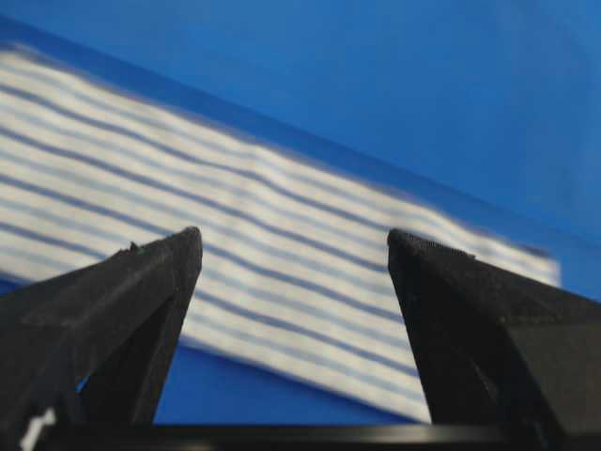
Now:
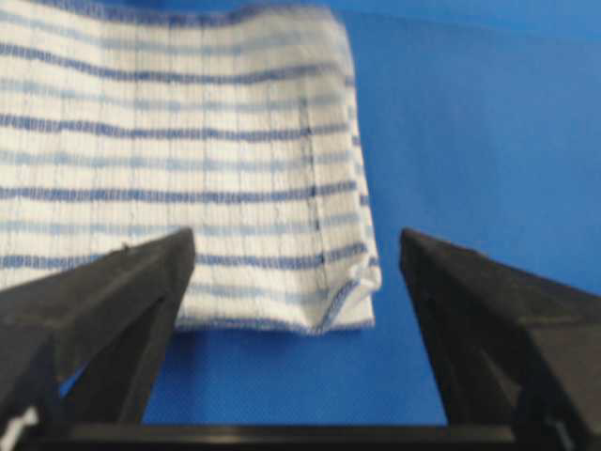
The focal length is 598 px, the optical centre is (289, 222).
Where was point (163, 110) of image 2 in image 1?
hidden
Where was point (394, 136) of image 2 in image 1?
hidden
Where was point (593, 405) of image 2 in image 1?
on the gripper
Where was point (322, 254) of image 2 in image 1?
hidden
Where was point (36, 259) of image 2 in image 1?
[331, 339]
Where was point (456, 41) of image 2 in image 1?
out of view
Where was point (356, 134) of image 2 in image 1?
hidden
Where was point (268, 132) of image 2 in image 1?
hidden
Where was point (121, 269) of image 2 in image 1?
on the gripper
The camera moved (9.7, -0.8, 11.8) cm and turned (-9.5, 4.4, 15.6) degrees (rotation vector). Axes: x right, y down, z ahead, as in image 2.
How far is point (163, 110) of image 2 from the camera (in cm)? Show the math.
In image 1: hidden, so can't triangulate
Depth by eye ≈ 23.9 cm
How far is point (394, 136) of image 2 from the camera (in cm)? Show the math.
In image 1: hidden, so can't triangulate
Depth by eye ≈ 26.7 cm
